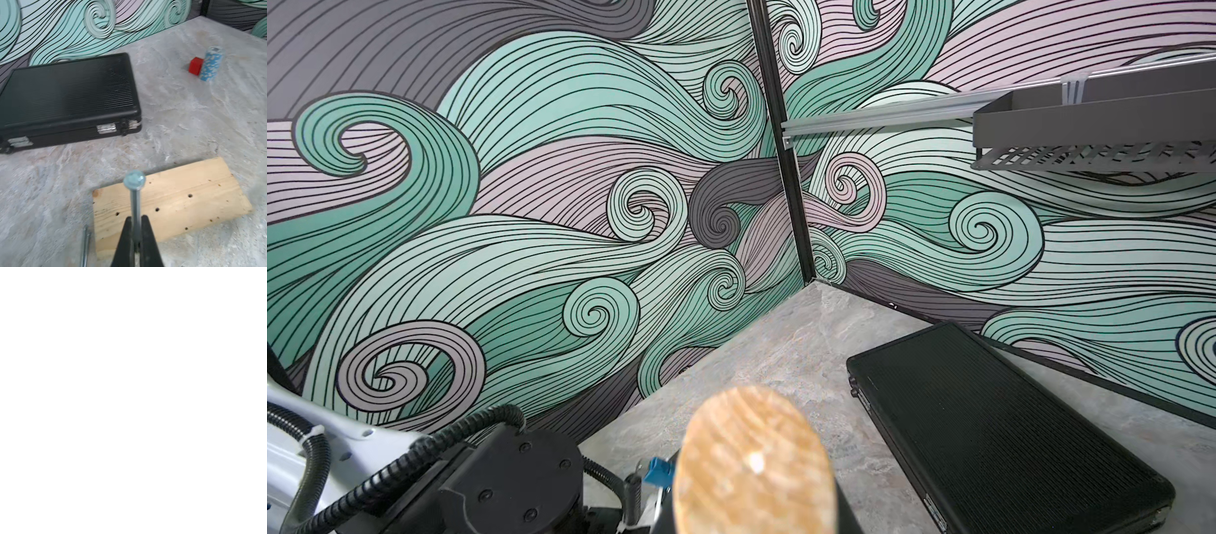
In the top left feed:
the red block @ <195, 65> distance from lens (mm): 411
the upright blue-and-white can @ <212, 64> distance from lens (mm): 371
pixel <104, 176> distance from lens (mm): 270
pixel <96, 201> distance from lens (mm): 207
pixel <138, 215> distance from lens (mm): 79
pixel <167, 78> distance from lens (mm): 424
